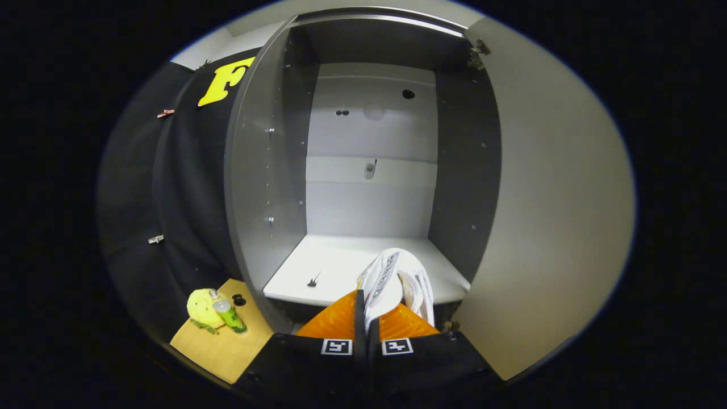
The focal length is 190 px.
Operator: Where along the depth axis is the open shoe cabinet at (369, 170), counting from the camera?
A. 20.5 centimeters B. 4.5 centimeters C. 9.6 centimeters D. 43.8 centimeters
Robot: D.
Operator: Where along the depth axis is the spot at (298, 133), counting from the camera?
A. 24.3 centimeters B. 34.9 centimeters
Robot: B.
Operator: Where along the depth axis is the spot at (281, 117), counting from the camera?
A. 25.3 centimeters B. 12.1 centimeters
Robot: A.
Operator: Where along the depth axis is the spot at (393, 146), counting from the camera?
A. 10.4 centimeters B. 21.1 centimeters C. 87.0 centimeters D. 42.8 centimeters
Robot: D.
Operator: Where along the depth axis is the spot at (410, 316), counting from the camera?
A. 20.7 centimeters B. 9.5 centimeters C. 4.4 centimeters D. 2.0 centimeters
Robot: B.
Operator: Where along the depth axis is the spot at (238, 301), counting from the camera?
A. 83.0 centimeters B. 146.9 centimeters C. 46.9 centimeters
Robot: C.
